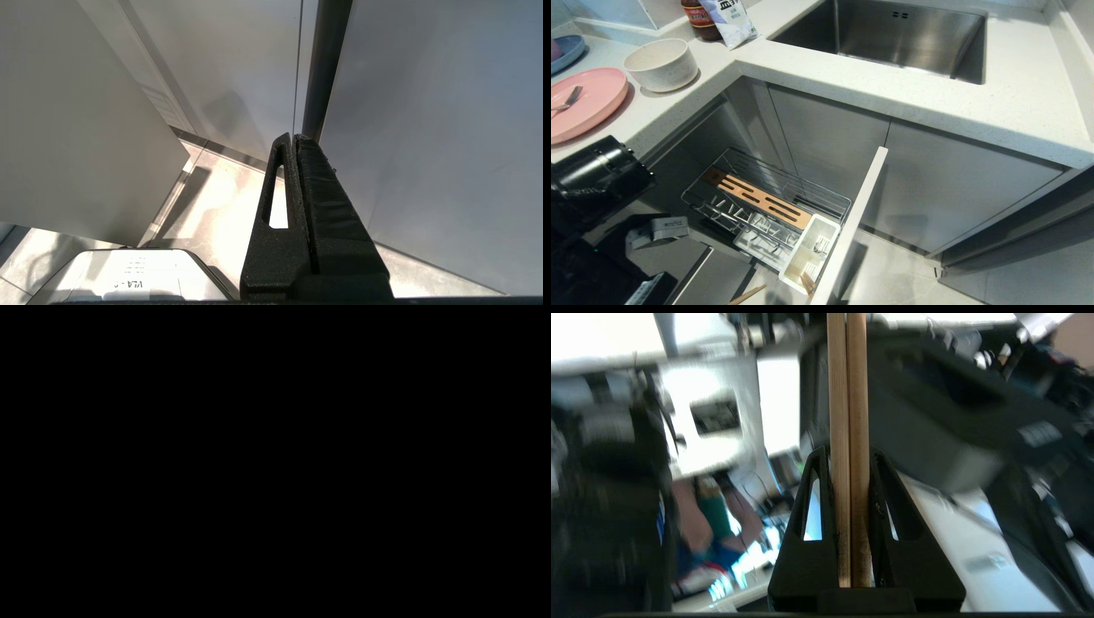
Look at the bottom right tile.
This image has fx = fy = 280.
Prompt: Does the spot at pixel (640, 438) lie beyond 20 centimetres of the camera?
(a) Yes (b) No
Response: (a) Yes

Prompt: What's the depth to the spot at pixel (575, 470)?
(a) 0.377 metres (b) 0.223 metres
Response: (b) 0.223 metres

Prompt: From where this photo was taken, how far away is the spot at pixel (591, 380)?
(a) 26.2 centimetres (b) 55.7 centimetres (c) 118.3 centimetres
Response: (a) 26.2 centimetres

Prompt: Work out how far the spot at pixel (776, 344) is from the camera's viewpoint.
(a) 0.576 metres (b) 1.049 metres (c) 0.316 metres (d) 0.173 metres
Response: (c) 0.316 metres

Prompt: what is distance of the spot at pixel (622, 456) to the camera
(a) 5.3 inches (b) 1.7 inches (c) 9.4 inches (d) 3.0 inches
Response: (c) 9.4 inches

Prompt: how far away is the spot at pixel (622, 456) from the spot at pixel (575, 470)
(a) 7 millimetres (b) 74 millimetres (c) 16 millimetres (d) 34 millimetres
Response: (d) 34 millimetres

